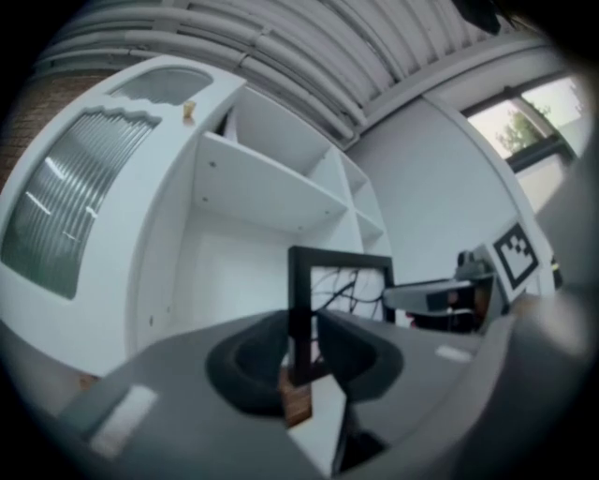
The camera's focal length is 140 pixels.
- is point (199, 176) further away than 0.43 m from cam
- no
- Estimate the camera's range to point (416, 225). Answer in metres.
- Roughly 0.735 m from the viewpoint.
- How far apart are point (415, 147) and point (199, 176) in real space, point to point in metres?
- It's about 1.340 m.
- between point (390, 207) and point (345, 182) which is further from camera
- Point (390, 207) is more distant.
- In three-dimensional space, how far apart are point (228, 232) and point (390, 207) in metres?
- The distance is about 1.011 m.
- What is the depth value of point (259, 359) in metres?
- Its depth is about 0.062 m.
